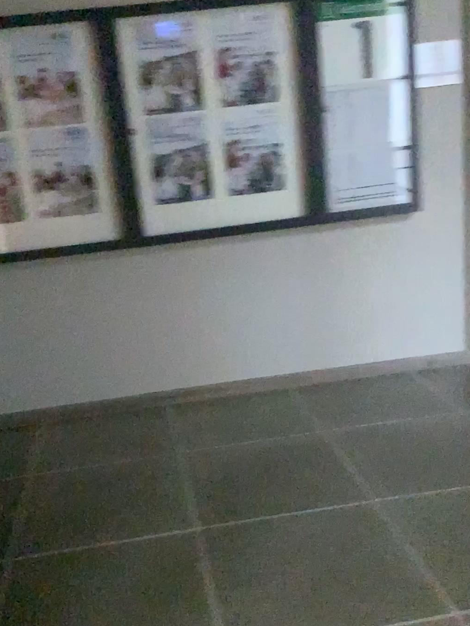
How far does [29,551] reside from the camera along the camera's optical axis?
262 centimetres

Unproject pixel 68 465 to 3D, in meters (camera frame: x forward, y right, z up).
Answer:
(3.31, -0.75, -0.69)

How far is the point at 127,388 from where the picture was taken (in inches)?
157

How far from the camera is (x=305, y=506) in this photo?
110 inches

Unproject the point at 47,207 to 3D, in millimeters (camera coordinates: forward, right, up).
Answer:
(3684, -935, 526)

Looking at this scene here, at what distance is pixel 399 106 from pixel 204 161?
3.46 ft

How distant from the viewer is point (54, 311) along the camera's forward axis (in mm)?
3820

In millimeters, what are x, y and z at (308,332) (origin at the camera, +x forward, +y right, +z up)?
(4102, 406, -110)

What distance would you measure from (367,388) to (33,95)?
7.31 ft

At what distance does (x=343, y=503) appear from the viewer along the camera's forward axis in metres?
2.78

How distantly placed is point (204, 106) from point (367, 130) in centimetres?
87

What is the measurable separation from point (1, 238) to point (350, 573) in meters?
2.36

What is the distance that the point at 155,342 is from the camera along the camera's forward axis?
13.0 feet

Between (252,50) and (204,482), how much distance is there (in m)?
2.12

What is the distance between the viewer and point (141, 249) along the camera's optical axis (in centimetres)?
385

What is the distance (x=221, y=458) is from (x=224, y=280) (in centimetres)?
108

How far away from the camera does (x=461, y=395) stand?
3706mm

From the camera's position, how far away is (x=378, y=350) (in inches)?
165
